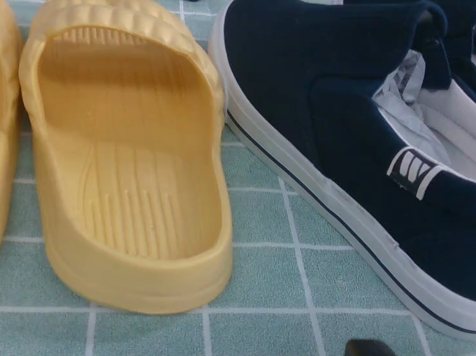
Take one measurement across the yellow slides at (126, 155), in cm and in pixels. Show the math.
Real span: about 8.8 cm
Edge pixels: (34, 162), (220, 149)
Apparent span = sqrt((220 - 34)^2 + (162 - 149)^2) = 186 px
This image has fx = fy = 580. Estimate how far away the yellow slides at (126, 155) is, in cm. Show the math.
Distance from the camera = focal length * real span / apparent span = 580 * 8.8 / 186 = 27.4 cm
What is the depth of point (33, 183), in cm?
28.9
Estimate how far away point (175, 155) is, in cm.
29.9
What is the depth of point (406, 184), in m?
0.240
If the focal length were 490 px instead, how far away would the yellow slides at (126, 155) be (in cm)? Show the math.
Distance from the camera = focal length * real span / apparent span = 490 * 8.8 / 186 = 23.2 cm
